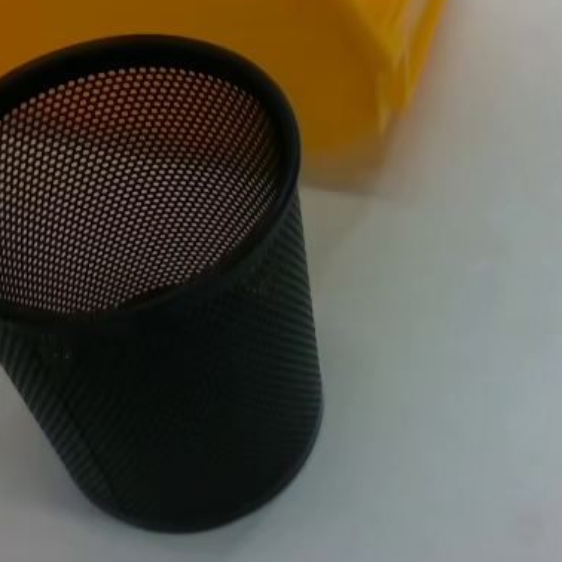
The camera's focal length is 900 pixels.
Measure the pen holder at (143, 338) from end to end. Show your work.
True size ≈ 12.8 cm
Opposite edges: (24, 64), (301, 466)
Size in pixels = √((301 − 24)² + (466 − 64)²) = 488 px
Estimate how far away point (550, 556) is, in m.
0.23
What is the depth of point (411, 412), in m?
0.26
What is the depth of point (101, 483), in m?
0.23
